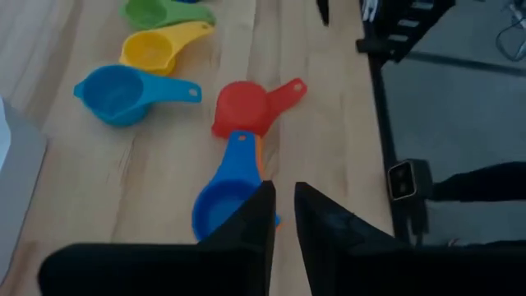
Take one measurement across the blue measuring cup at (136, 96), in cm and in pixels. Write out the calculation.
True span: about 6.5 cm
Opposite edges: (130, 124), (143, 71)
Span in pixels = sqrt((143 - 130)^2 + (124 - 71)^2) = 55 px
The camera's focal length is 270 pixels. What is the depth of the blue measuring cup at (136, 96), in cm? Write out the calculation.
Depth = focal length * true span / span in pixels = 270 * 6.5 / 55 = 31.9 cm
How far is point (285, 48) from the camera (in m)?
0.420
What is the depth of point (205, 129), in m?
0.345
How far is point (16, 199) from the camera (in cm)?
25.8
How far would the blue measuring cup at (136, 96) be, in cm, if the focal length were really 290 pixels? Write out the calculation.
Depth = focal length * true span / span in pixels = 290 * 6.5 / 55 = 34.3 cm
